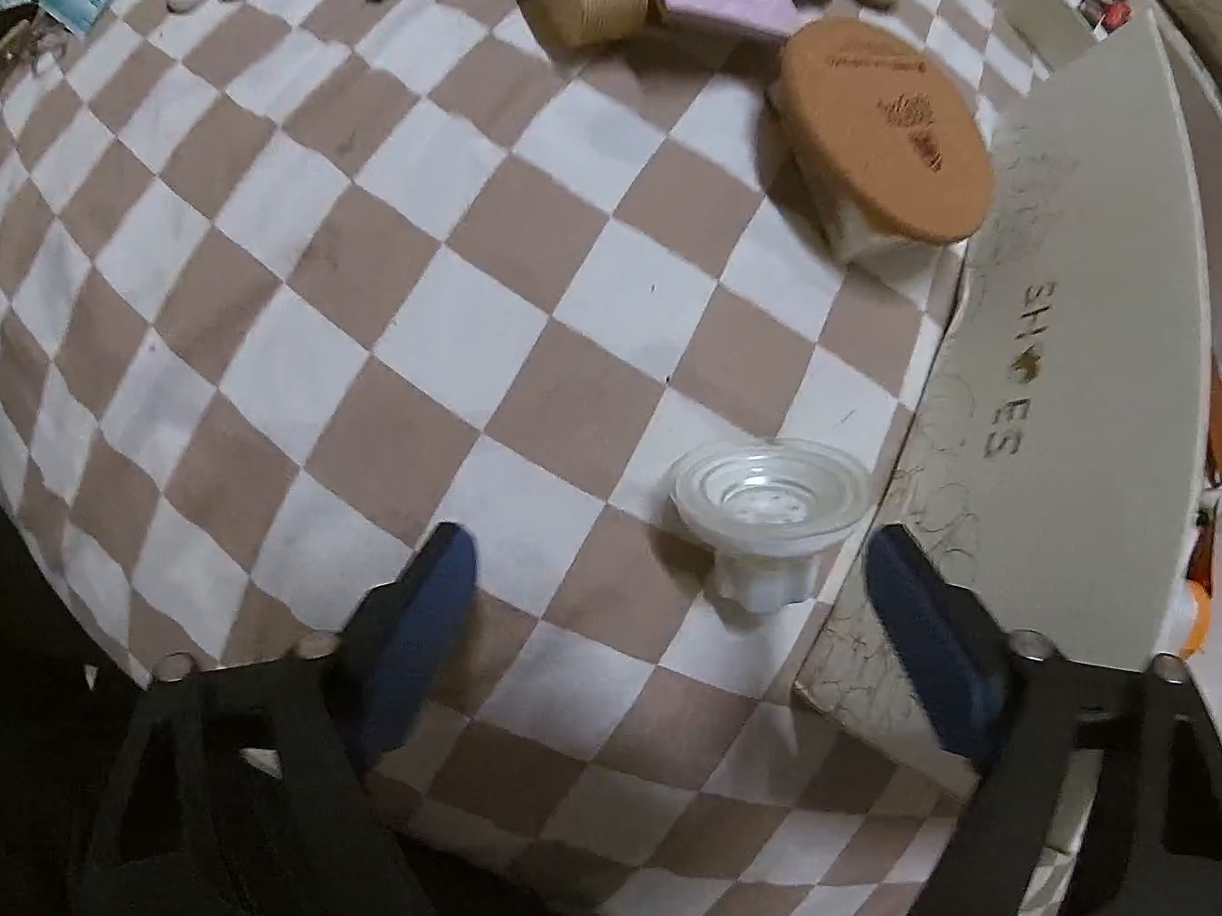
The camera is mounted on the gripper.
Question: Straight-line distance, the round cork lid at column 876, row 110 to the white container at column 770, row 506 (cm)? A rough figure will do.
Answer: 14

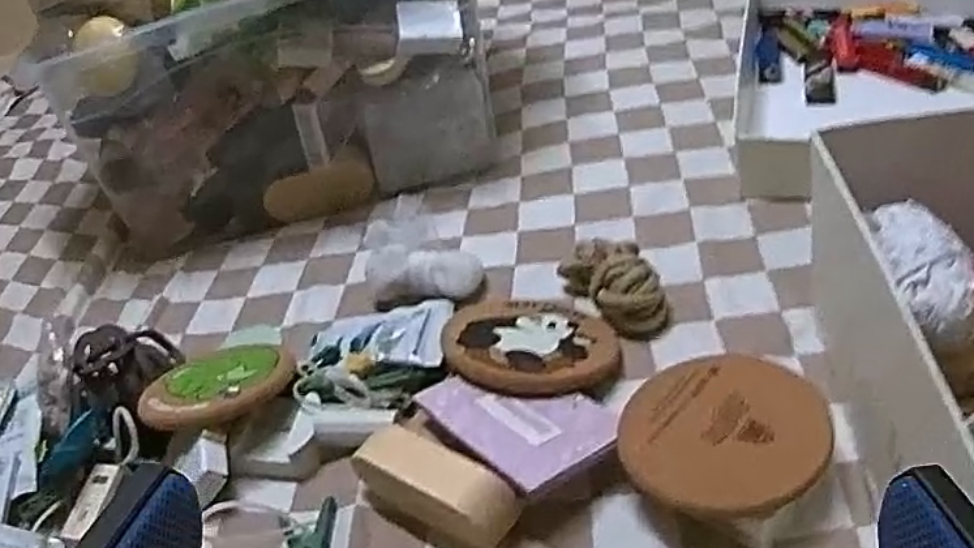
Question: Straight-line distance, the white container at column 771, row 152 to the round cork lid at column 720, row 435 (cm)? A rough figure will do.
Answer: 24

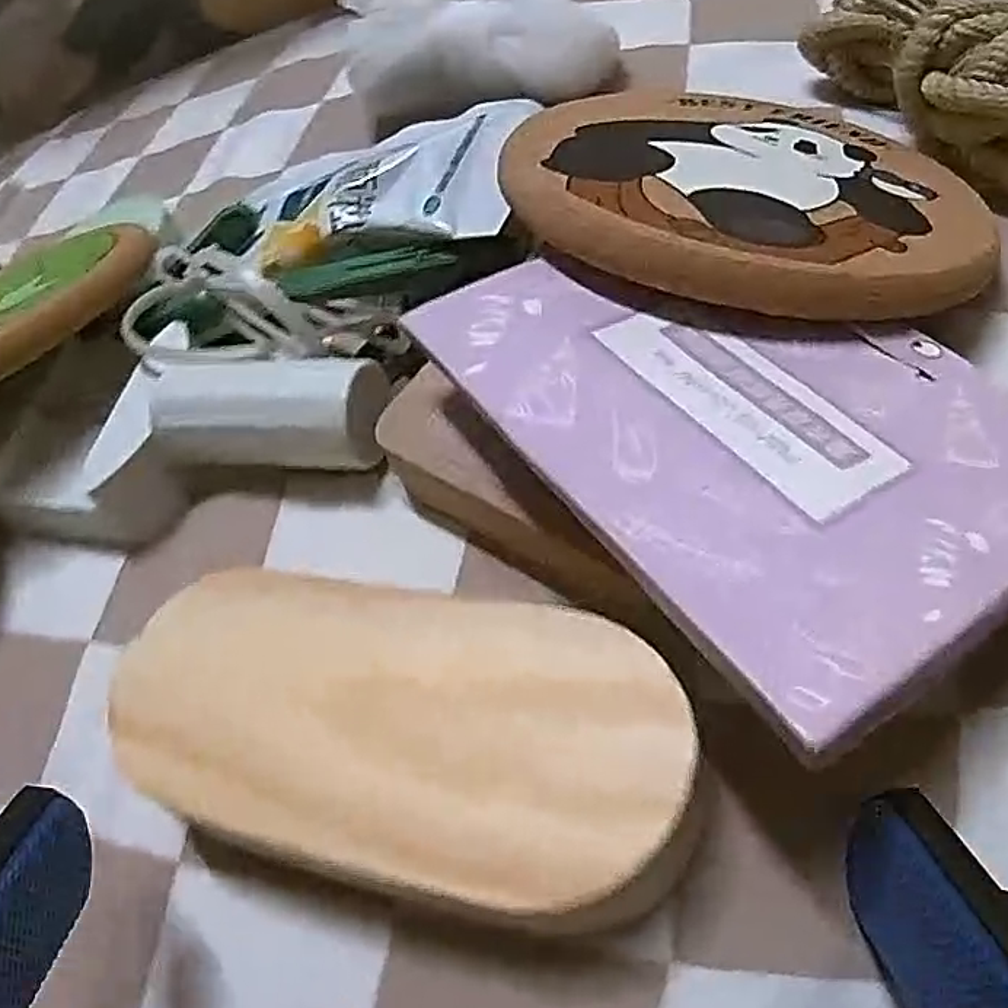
Question: Straight-line distance, the purple notebook at column 832, row 504 to the oval wooden block at column 501, row 761 (cm)? A rough figure will do.
Answer: 5

